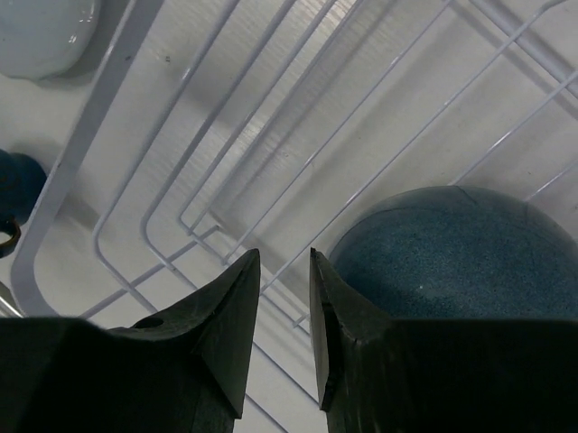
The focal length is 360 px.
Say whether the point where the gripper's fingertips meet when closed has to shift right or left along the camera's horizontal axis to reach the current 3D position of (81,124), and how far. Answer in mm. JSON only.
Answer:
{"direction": "left", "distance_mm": 65}

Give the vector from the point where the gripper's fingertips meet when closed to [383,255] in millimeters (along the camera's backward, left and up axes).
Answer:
(0, -42, 1)

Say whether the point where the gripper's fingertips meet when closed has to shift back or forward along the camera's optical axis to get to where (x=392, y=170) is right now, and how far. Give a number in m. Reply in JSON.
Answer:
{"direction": "forward", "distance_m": 0.053}

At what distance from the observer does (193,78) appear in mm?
221

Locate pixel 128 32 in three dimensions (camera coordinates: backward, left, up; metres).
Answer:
(-0.101, 0.048, 0.053)

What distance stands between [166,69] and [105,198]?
0.368 feet

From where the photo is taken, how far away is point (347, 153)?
0.206 m

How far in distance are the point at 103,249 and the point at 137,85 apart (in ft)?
0.448

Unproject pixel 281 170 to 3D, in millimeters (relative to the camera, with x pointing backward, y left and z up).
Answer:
(-222, 9, 27)

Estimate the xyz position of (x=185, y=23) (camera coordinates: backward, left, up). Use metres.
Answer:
(-0.212, 0.067, 0.115)

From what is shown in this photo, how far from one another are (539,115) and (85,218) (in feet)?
1.030

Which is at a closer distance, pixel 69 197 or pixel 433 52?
pixel 433 52

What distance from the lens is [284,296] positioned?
0.249 meters

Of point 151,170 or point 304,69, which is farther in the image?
point 151,170

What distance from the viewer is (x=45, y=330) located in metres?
0.034

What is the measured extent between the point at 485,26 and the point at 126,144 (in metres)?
0.230

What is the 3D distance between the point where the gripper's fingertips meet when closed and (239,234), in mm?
101

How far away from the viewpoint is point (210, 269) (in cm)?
26.1

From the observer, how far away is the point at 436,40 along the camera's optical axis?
0.578 feet

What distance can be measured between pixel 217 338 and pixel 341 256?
10.2cm

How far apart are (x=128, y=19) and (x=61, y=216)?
0.245m

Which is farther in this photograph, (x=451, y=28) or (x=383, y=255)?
(x=451, y=28)

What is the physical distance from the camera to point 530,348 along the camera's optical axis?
0.107 feet

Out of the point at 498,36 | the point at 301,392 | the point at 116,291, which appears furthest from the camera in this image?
the point at 116,291

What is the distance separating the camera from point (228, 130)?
8.83 inches

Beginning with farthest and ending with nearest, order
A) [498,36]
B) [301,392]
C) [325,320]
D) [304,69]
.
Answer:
1. [301,392]
2. [304,69]
3. [498,36]
4. [325,320]

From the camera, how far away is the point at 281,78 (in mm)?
205
